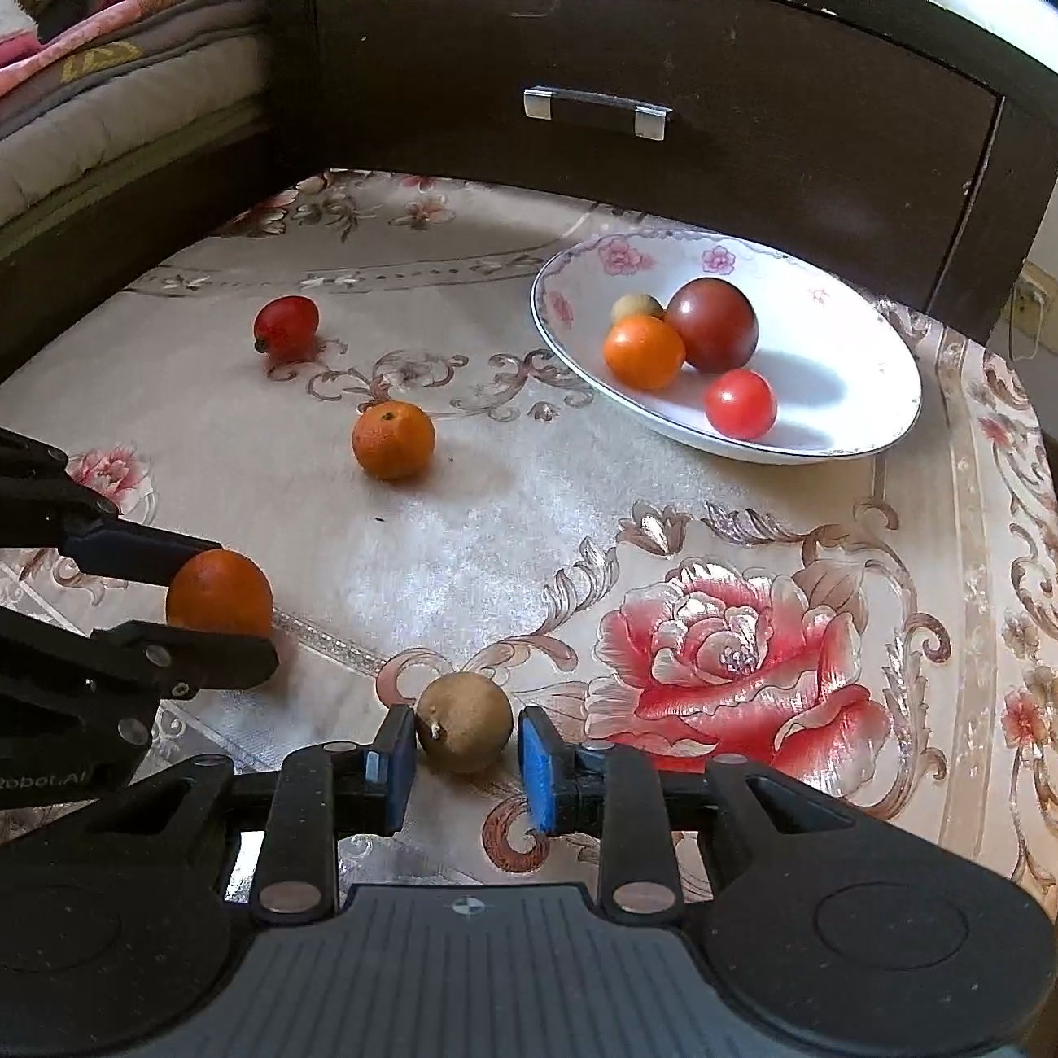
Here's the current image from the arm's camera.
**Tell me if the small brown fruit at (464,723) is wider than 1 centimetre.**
Yep

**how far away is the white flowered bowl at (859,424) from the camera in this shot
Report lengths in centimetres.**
21.8 centimetres

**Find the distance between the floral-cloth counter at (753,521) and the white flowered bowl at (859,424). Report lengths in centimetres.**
7.6 centimetres

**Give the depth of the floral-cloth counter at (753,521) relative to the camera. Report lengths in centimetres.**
21.2 centimetres

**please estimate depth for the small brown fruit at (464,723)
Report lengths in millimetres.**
133 millimetres

